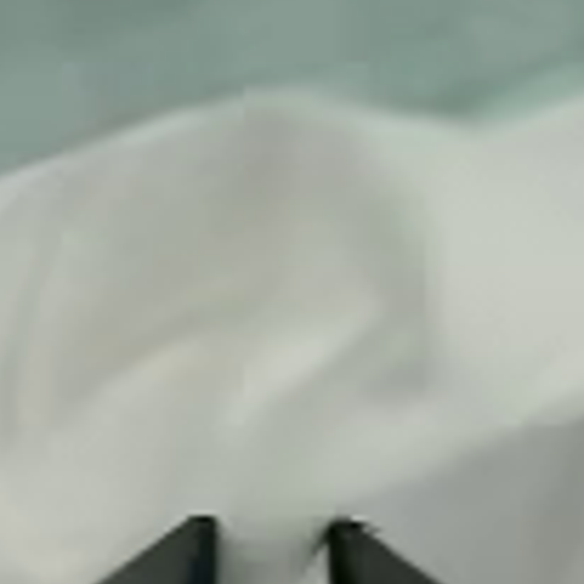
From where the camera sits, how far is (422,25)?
1.259 ft

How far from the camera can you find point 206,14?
1.132ft

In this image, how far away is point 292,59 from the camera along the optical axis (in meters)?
0.356

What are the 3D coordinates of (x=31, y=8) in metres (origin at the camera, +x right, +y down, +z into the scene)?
(-0.060, -0.066, 0.319)

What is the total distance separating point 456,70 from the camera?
1.259 feet

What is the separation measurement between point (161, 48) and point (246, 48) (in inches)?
0.95

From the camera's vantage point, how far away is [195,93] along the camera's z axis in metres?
0.341

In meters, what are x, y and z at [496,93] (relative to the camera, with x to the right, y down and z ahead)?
(0.058, -0.056, 0.390)

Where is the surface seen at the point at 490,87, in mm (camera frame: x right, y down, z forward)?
(56, -58, 389)

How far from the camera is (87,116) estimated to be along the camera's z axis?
0.324 m

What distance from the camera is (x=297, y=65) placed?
356 millimetres

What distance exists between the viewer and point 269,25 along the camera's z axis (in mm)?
355

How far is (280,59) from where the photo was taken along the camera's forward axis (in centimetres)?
35.4
